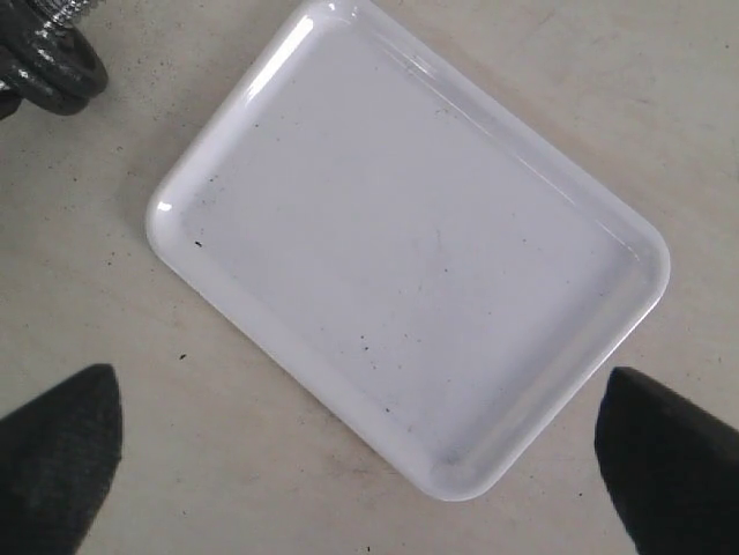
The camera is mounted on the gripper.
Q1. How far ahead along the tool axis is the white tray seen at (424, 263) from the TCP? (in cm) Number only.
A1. 20.6

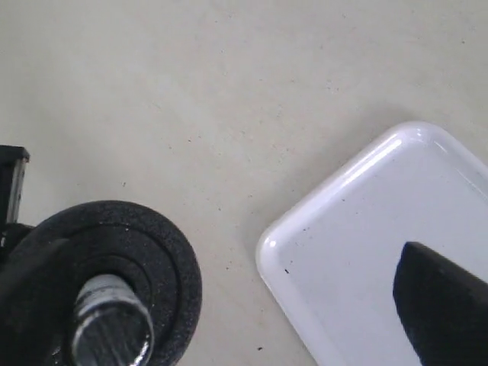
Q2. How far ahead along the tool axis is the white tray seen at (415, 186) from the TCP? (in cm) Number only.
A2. 17.6

